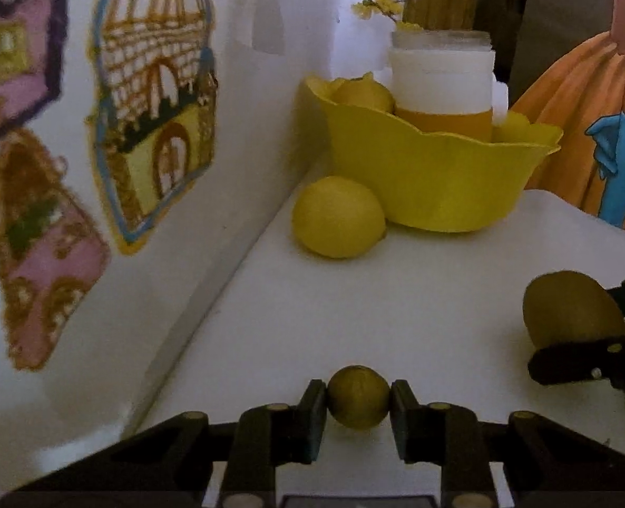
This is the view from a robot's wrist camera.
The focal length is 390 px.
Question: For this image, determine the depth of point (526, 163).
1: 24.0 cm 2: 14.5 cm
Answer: 1: 24.0 cm

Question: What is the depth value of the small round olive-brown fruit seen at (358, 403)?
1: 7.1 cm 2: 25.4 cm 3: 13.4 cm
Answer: 3: 13.4 cm

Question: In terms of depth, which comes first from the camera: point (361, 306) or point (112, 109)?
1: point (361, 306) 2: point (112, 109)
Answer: 2: point (112, 109)

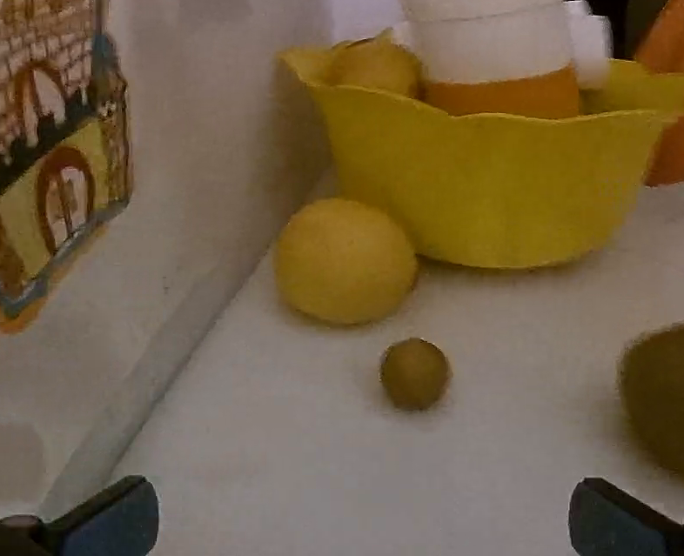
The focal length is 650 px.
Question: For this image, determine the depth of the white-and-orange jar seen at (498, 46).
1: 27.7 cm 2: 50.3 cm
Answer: 1: 27.7 cm

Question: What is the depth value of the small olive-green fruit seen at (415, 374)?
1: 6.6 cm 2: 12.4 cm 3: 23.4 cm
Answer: 3: 23.4 cm

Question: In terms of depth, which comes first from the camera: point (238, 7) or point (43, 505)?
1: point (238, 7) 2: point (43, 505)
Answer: 2: point (43, 505)

